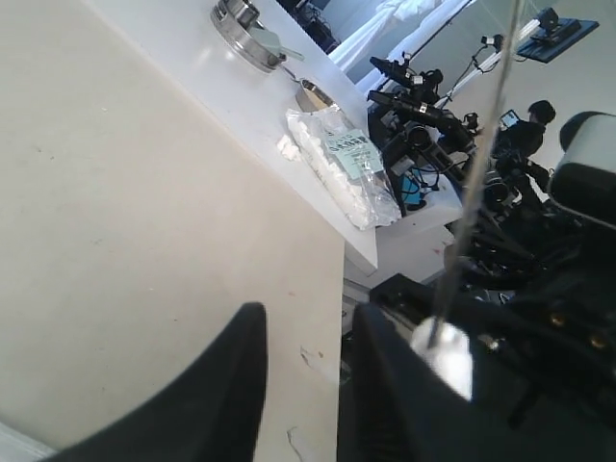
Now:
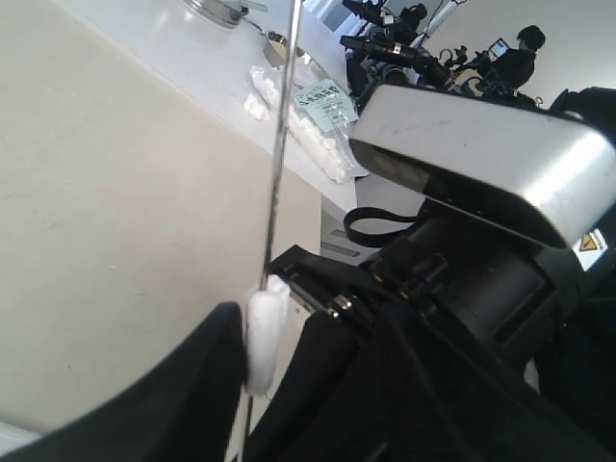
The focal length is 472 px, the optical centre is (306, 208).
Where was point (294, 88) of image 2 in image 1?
[324, 133]
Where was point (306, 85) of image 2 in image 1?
[336, 132]
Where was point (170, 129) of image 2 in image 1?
[210, 159]
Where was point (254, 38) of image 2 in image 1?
[288, 83]
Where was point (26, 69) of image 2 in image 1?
[84, 87]
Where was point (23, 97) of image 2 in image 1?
[80, 113]
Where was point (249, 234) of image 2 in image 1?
[279, 271]
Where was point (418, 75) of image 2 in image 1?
[441, 135]
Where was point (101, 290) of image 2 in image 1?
[140, 311]
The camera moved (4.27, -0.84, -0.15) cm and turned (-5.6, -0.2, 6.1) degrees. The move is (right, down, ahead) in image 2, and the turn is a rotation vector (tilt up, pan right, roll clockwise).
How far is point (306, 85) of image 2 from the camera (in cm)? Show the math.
In image 1: (336, 132)
Lens distortion: small
With the camera's turn undone = (336, 132) rotated by (5.6, 0.2, -6.1) degrees = (327, 81)
Disparity in x = 327 - 306 = 21 px
Pixels from centre = 327 - 306 = 21 px
Depth = (focal length · move right - pixels from centre · move ahead) / disparity = (472 · 4.27 - 21 · (-0.15)) / 21 = (2015.44 - (-3.15)) / 21 = 2018.59 / 21 = 96.1 cm
